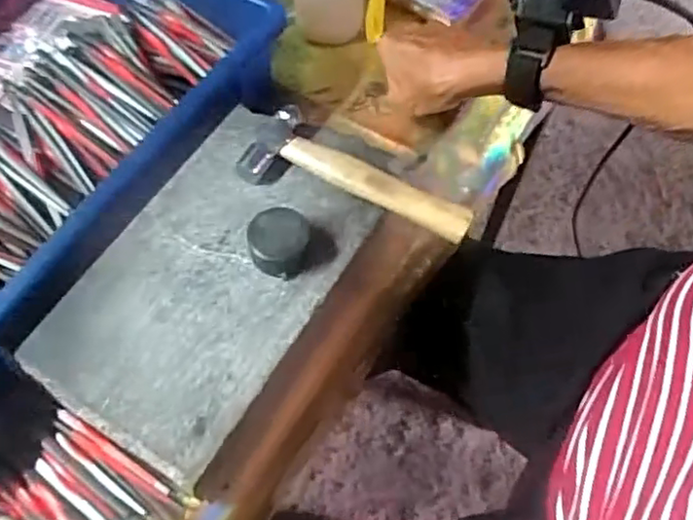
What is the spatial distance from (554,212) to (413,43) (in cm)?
79.0

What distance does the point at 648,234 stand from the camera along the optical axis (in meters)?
1.126

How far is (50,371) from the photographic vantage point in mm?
344

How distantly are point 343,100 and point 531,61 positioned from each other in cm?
17.1

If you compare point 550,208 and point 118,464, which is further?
point 550,208

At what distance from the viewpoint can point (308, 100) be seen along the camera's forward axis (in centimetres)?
53.4

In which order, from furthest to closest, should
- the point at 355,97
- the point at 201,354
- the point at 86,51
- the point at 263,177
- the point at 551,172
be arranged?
the point at 551,172 > the point at 355,97 > the point at 86,51 > the point at 263,177 > the point at 201,354

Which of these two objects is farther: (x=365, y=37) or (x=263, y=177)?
(x=365, y=37)

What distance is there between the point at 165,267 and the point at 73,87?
0.163 m

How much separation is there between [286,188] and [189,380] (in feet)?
0.468

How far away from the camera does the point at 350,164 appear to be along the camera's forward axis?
0.410 metres

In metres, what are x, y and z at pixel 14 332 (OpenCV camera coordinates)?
(-0.190, 0.042, 0.354)

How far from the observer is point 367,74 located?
0.549 m

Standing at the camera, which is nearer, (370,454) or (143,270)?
(143,270)

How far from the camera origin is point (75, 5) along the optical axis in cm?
58.3

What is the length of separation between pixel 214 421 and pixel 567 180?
990 mm

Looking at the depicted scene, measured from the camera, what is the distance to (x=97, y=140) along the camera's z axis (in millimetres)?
440

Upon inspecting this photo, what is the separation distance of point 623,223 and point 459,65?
0.837 meters

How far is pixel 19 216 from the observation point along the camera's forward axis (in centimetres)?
40.1

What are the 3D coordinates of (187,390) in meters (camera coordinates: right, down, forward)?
(-0.089, 0.073, 0.342)

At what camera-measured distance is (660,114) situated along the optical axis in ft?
1.271

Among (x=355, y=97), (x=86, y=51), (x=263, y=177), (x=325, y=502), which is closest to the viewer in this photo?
(x=263, y=177)

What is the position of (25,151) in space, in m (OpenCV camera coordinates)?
(-0.213, -0.071, 0.423)
